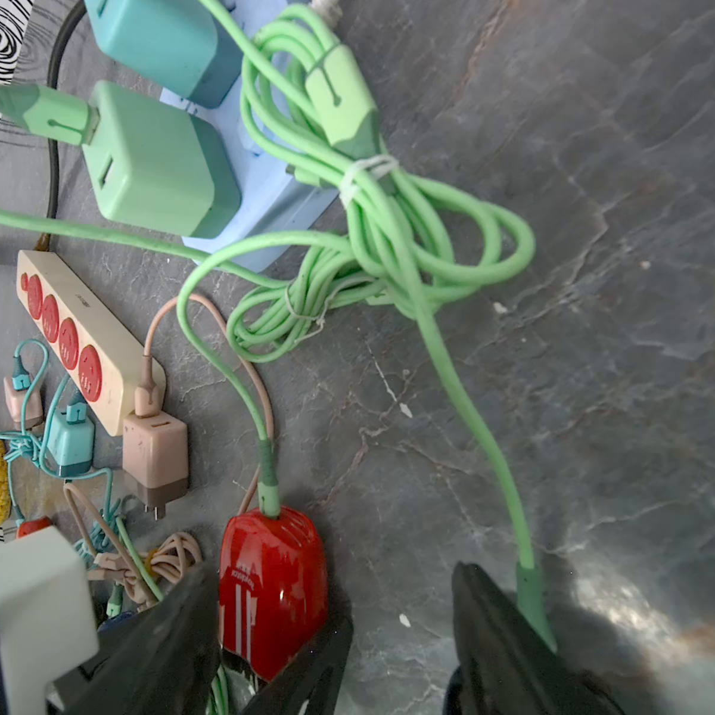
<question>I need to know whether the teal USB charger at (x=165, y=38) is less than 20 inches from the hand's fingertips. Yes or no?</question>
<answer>yes</answer>
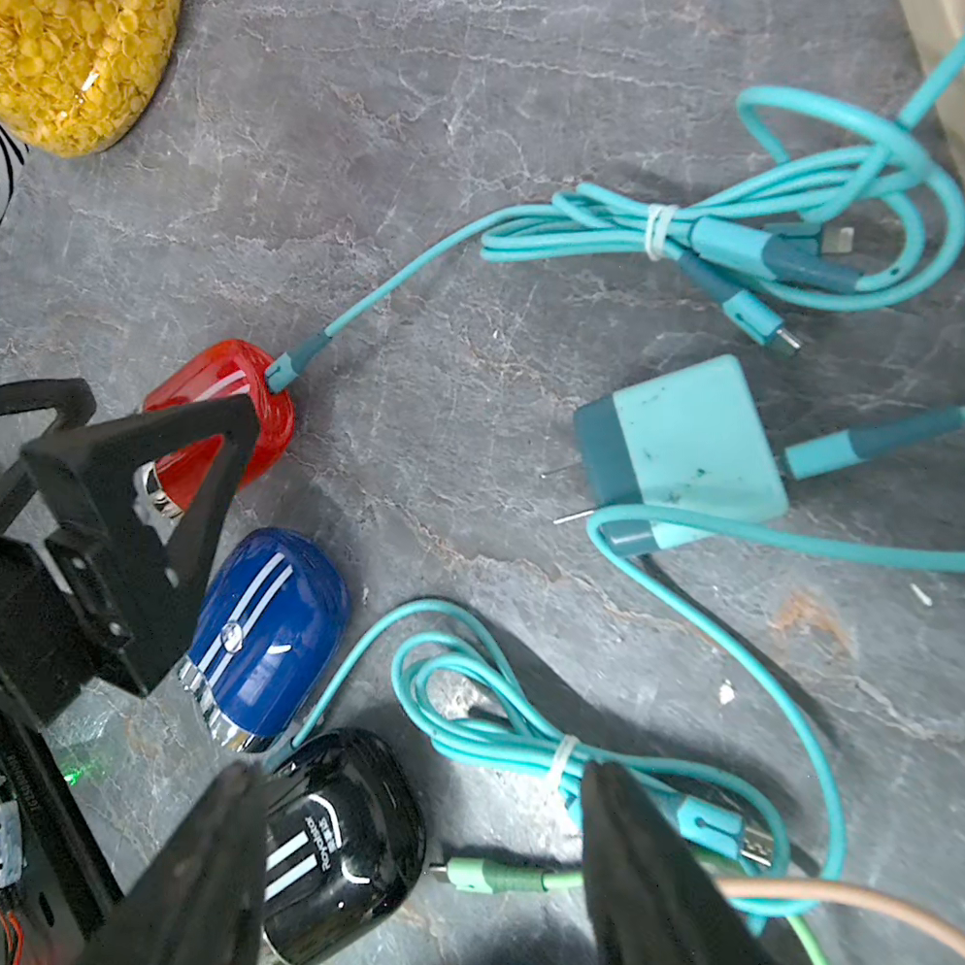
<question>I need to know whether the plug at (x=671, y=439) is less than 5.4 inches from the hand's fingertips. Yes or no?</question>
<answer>yes</answer>
